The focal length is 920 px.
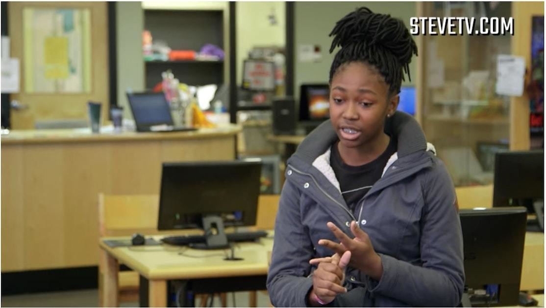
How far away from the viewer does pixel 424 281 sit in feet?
6.27

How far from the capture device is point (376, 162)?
6.58 feet

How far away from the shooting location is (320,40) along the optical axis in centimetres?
971

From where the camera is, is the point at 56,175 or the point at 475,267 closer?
the point at 475,267

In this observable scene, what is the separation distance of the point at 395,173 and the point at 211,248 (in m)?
2.17

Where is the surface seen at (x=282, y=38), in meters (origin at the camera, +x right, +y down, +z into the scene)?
(0.10, -1.22, 9.82)

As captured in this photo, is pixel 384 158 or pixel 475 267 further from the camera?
pixel 475 267

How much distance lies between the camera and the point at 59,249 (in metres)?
6.43

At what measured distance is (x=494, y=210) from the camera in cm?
268

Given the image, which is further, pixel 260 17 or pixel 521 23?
pixel 260 17

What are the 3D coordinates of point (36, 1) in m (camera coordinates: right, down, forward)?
(-2.28, -1.47, 8.91)

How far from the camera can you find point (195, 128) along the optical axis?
689 centimetres

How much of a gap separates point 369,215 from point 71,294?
192 inches

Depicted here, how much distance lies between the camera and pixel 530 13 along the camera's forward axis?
16.8ft

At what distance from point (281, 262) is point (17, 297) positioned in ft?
15.5

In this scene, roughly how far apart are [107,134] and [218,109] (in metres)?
2.52

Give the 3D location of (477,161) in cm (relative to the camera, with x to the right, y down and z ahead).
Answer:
(129, 5, 584)

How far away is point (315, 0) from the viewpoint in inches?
382

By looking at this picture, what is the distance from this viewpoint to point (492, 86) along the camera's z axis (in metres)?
5.60

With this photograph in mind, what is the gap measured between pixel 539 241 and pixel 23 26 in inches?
253

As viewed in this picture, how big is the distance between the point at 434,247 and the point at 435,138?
13.5 feet

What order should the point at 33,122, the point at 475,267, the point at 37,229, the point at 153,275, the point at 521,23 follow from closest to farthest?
the point at 475,267 → the point at 153,275 → the point at 521,23 → the point at 37,229 → the point at 33,122

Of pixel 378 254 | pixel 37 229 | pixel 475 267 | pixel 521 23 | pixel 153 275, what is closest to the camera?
pixel 378 254
